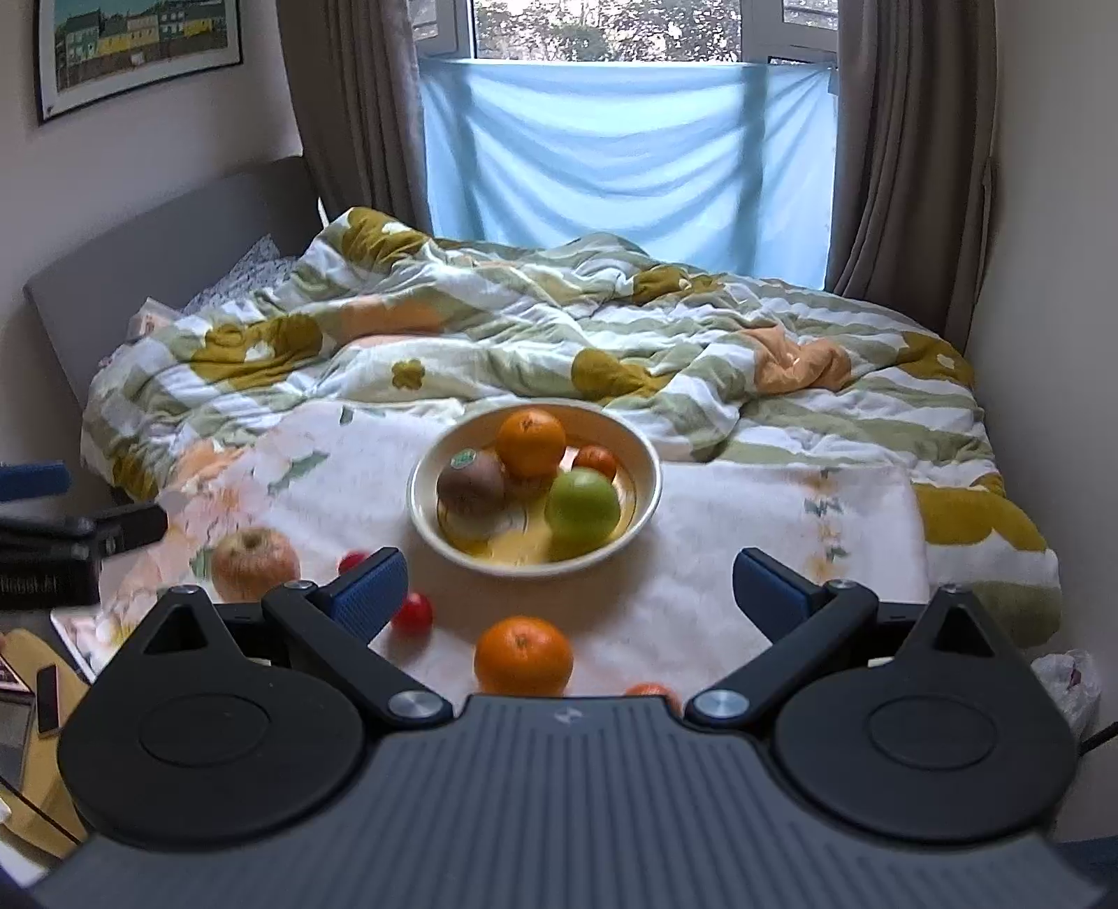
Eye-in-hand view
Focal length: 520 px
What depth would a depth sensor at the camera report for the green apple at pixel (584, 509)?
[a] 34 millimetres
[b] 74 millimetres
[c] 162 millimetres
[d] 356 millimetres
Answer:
d
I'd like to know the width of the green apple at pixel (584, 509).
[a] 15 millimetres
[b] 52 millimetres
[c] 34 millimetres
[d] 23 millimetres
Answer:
b
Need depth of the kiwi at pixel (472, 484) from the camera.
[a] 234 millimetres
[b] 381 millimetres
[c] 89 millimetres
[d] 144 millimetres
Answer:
b
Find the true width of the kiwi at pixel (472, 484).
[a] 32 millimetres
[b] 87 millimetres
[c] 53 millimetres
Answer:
c
